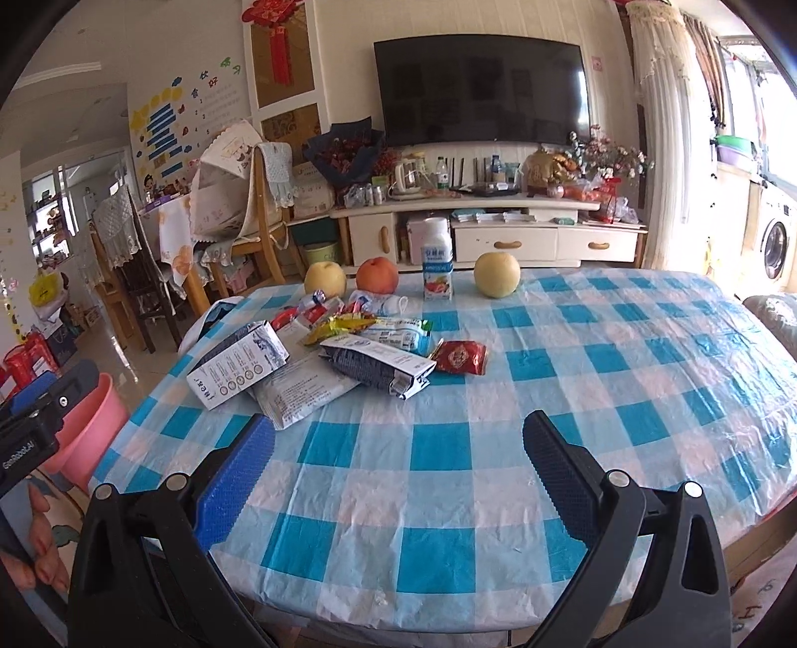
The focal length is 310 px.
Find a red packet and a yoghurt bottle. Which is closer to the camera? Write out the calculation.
Red packet: at (459, 356), depth ≈ 35.3 cm
Yoghurt bottle: at (436, 264), depth ≈ 49.1 cm
Depths: 35.3 < 49.1
Closer: red packet
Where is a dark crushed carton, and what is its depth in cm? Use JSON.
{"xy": [378, 365], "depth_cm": 32.3}
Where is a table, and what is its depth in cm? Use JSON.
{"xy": [548, 399], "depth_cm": 30.2}
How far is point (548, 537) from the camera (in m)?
0.18
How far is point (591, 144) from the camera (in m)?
1.30
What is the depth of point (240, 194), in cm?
133.8
